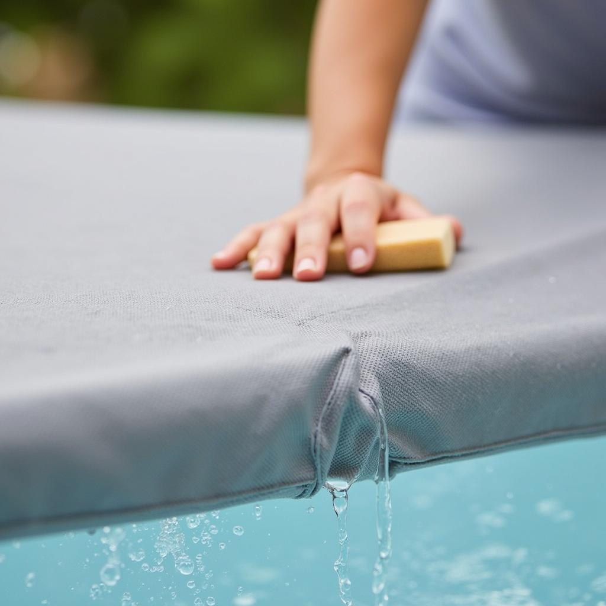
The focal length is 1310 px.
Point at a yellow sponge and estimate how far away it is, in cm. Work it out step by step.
Location: (397, 246)
Edge pixels: (250, 264), (454, 238)
Span in the image = √((454 - 250)² + (264 - 238)²) = 206 px
Actual span ≈ 12.5 cm
Depth = focal length × actual span / span in the image = 1310 × 12.5 / 206 = 79.5 cm
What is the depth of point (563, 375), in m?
0.696
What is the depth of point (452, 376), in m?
0.668
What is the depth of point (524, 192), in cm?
102.2
